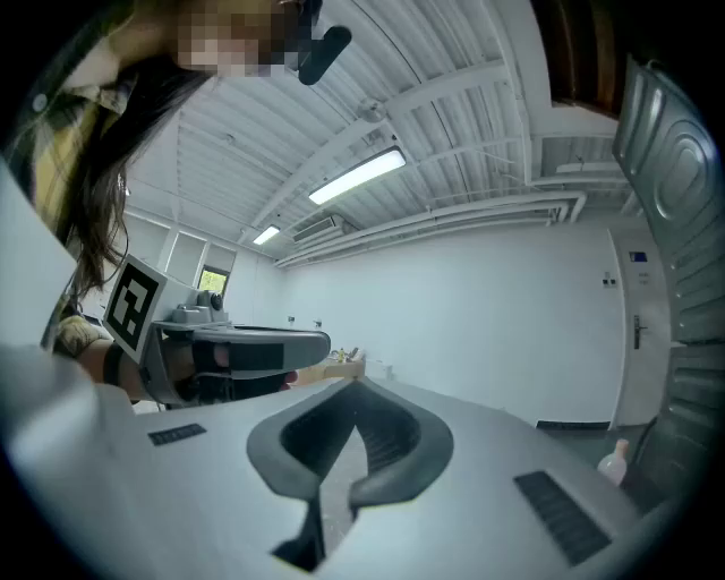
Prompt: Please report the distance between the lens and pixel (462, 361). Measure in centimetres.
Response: It's 166.4 centimetres away.

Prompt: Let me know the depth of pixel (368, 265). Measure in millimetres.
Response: Looks like 2879 millimetres.

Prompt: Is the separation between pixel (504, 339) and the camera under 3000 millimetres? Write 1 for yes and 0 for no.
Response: 1

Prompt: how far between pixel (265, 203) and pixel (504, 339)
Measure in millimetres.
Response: approx 3842 millimetres

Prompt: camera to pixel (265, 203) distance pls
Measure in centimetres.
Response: Close to 249.0 centimetres.

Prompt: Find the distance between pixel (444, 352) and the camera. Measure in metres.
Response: About 1.821 metres from the camera.

